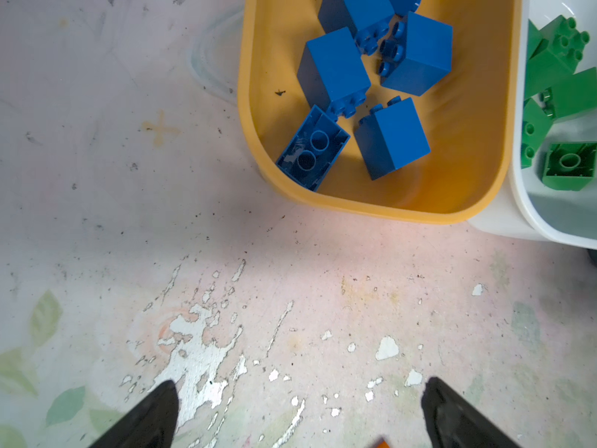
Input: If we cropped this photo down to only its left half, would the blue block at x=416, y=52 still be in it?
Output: no
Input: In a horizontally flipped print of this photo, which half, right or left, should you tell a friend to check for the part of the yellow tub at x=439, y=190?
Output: left
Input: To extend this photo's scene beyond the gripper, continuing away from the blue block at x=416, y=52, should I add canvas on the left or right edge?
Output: left
